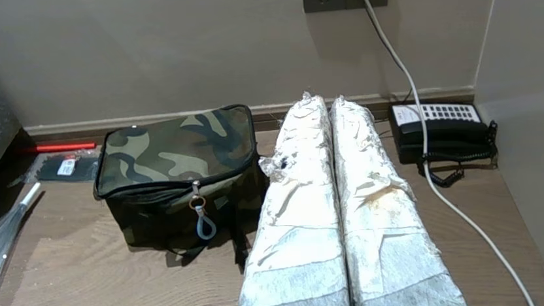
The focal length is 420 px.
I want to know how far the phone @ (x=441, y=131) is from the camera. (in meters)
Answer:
The camera is 0.91 m from the phone @ (x=441, y=131).
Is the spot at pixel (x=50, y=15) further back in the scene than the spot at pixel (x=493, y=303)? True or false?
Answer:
true
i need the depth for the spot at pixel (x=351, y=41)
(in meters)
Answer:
Roughly 0.93 m from the viewpoint.
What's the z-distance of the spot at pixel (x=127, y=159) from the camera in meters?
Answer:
It's roughly 0.84 m from the lens.
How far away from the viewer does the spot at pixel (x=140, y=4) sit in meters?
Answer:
0.88 m, roughly.
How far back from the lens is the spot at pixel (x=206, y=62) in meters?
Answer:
Roughly 0.98 m from the viewpoint.
